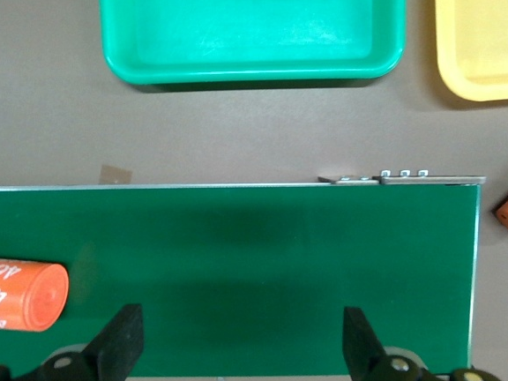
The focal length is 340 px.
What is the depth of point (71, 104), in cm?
31.3
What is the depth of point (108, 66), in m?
0.287
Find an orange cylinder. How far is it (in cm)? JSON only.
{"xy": [26, 293], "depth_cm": 22.5}
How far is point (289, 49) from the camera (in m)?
0.305
